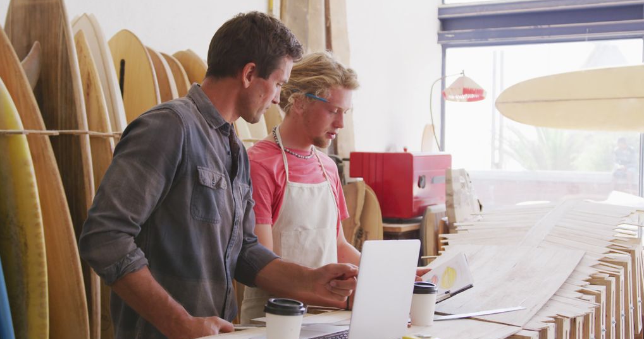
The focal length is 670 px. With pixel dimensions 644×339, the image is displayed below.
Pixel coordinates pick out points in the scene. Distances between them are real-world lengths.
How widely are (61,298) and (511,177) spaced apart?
6.54m

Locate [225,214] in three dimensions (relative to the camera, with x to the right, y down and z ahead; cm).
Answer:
(-24, 11, 166)

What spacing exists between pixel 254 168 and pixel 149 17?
174 centimetres

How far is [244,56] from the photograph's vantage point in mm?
1638

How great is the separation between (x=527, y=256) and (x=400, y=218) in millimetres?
2554

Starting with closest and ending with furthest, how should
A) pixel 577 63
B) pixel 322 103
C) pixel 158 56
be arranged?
pixel 322 103
pixel 158 56
pixel 577 63

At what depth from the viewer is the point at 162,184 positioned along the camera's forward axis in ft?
4.81

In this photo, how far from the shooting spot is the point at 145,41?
3400 millimetres

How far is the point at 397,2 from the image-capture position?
6940 millimetres

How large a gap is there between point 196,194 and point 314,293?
402mm

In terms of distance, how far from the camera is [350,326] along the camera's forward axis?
1246 mm

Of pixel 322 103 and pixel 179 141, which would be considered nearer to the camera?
pixel 179 141

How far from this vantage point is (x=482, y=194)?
8.02 metres

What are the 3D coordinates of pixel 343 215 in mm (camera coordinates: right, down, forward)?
(75, 164, 2363)

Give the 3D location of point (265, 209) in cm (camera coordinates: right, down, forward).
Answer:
(-17, 12, 198)

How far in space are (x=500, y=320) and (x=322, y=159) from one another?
0.92 m

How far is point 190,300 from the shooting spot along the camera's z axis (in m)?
1.57

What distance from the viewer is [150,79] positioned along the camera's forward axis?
280 centimetres

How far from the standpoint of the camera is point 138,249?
1424 millimetres

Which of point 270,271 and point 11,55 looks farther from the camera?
point 11,55

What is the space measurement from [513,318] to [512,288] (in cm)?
34

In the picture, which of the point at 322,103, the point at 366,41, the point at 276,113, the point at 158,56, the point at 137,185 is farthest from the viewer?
the point at 366,41

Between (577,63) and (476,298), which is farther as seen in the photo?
(577,63)
